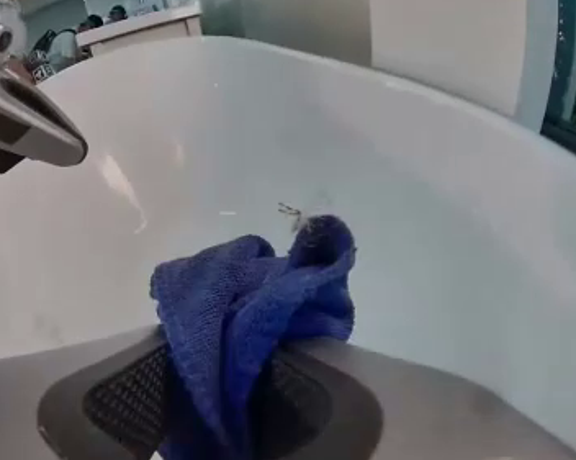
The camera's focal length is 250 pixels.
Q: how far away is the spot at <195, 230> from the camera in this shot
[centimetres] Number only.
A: 64.4
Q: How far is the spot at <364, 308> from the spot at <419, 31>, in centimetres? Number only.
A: 36.4
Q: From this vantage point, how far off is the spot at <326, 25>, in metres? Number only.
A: 0.513
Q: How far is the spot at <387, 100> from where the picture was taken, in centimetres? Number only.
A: 26.0
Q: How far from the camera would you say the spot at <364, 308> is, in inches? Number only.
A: 14.3
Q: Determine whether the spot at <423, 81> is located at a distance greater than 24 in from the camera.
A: nope
